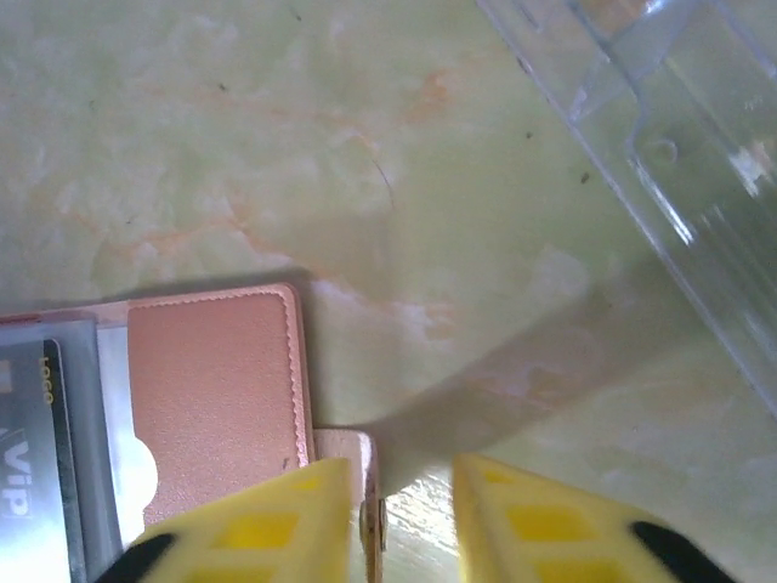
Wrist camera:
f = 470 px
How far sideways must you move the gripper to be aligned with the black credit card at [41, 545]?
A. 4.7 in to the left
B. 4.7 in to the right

A

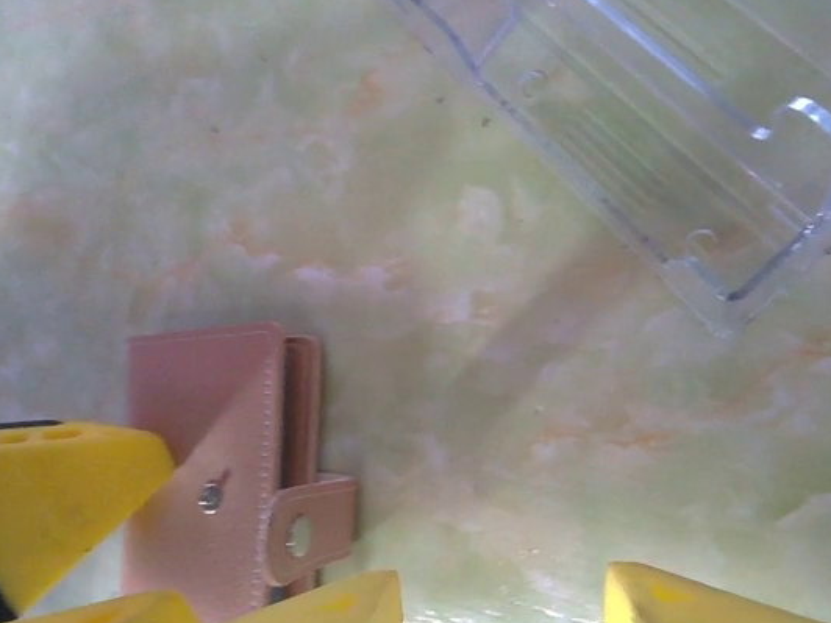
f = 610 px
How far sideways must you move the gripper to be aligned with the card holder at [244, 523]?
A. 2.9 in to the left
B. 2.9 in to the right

A

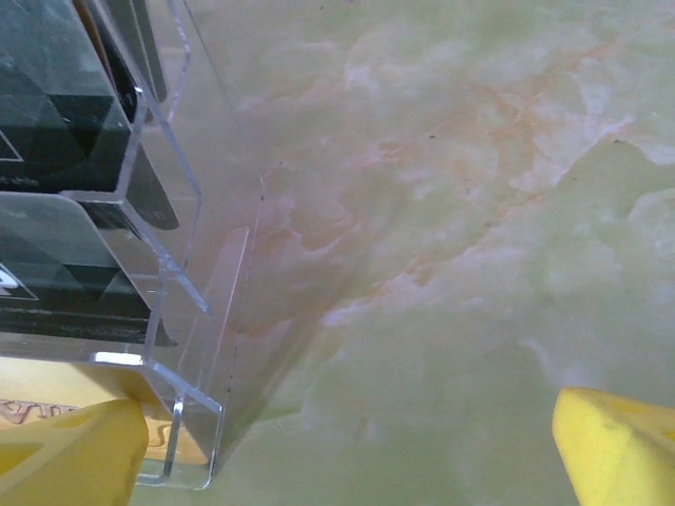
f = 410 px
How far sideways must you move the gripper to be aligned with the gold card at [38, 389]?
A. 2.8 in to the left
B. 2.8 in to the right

A

